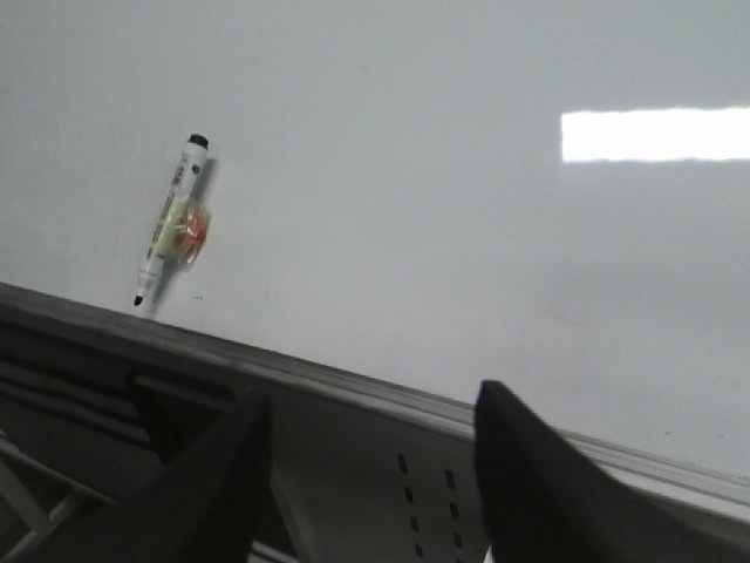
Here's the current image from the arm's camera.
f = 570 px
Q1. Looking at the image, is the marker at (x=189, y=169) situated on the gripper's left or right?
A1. Pretty sure it's left.

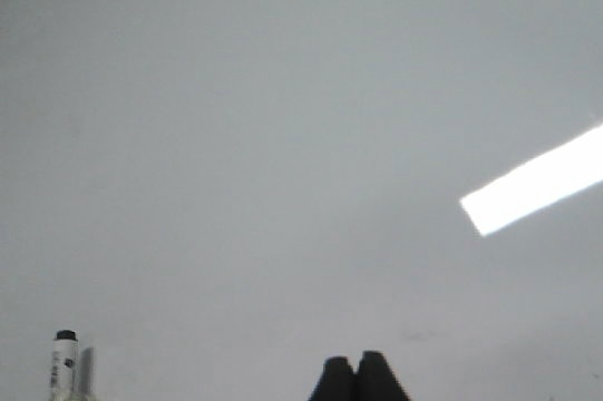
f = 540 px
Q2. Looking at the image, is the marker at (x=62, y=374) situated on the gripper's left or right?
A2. Pretty sure it's left.

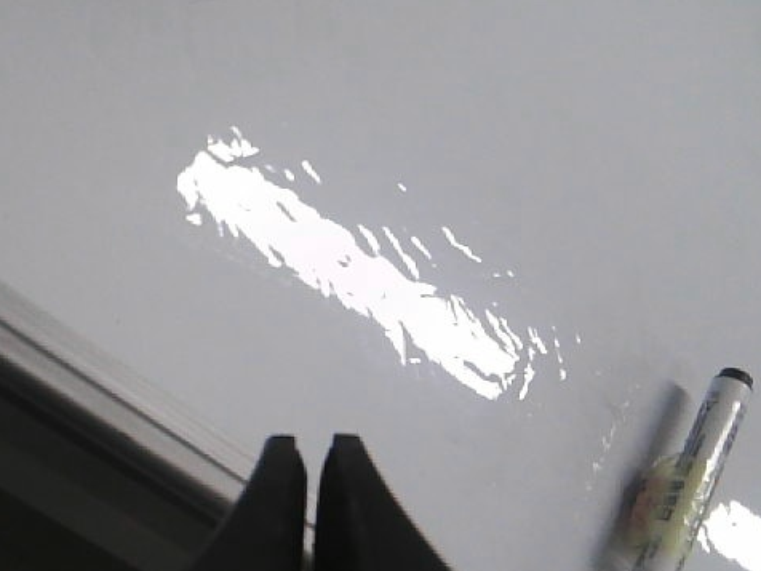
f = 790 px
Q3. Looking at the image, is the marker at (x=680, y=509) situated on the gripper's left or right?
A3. Pretty sure it's right.

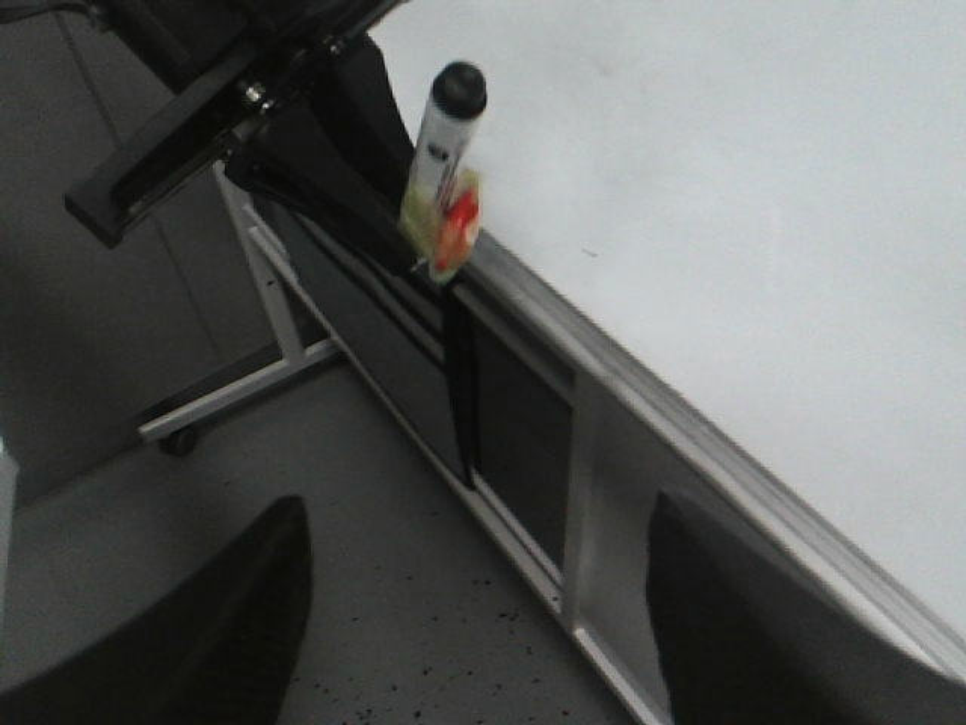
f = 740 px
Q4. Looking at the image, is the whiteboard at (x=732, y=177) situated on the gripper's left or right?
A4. Pretty sure it's right.

